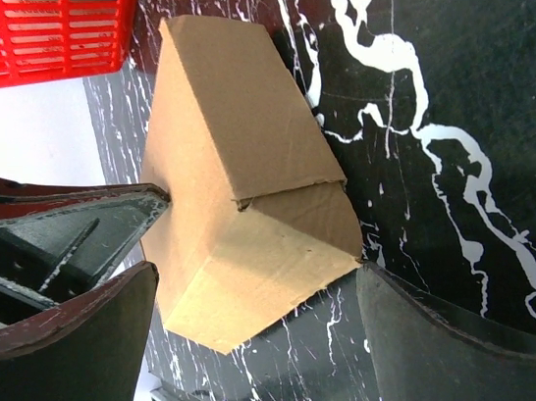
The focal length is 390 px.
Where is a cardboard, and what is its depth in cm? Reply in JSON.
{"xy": [259, 229], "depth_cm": 14.2}
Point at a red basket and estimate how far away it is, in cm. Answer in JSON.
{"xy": [10, 34], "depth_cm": 33.9}
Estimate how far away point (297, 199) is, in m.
0.14
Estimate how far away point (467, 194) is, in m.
0.11
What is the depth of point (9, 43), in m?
0.35
